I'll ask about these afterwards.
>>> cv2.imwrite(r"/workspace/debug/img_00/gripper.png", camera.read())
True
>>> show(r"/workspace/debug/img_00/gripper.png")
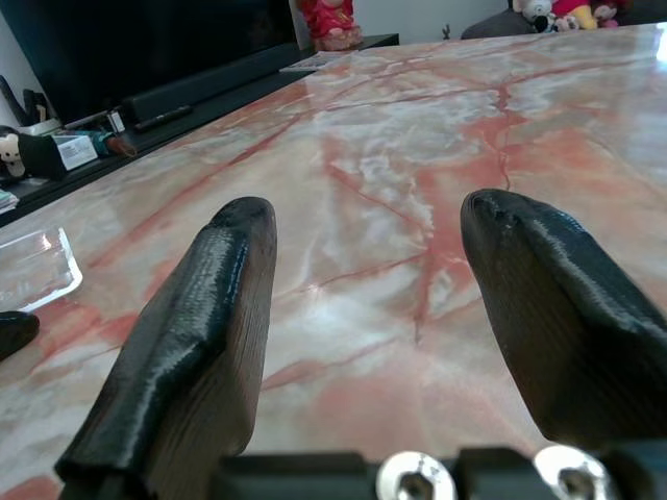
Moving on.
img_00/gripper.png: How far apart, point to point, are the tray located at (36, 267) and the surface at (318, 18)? 163.4 centimeters
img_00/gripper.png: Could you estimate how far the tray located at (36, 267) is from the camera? 30.4 centimeters
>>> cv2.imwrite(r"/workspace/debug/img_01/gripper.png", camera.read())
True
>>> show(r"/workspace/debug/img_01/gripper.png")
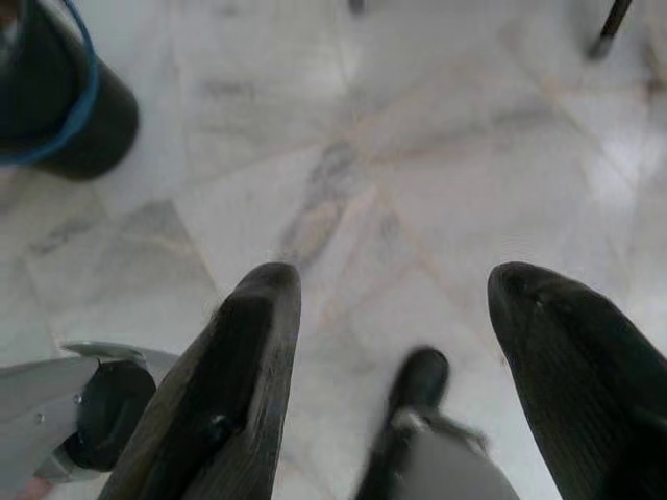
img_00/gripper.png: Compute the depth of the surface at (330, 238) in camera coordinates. 25.9 centimeters
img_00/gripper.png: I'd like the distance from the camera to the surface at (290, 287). 22.5 centimeters
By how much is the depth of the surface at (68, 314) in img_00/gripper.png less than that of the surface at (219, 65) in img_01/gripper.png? 51.4 centimeters
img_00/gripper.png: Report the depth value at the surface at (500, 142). 32.8 centimeters
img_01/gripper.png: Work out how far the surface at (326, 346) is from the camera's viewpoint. 65.1 centimeters
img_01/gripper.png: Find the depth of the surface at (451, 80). 66.6 centimeters
